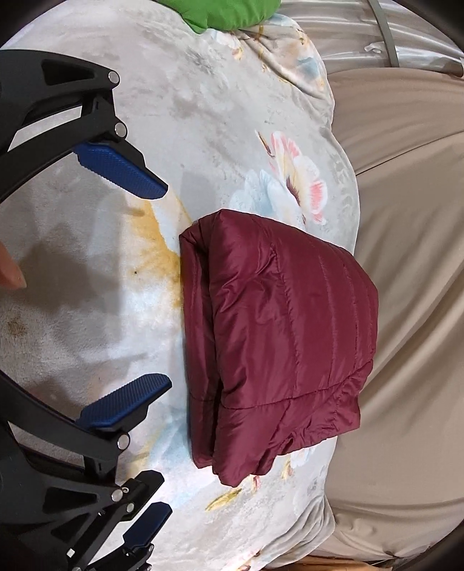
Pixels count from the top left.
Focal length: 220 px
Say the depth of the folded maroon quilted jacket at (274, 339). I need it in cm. 15.1cm
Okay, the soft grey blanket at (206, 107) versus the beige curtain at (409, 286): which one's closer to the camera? The soft grey blanket
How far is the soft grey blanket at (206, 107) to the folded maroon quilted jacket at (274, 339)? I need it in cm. 27.6cm
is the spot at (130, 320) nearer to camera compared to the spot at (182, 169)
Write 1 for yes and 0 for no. 1
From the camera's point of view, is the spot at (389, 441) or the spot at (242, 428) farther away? The spot at (389, 441)
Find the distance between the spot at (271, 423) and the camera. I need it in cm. 14.6cm
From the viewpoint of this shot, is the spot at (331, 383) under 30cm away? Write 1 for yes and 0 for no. 1
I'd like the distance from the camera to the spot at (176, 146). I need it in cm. 17.5cm
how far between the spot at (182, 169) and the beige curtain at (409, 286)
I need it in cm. 48.0cm
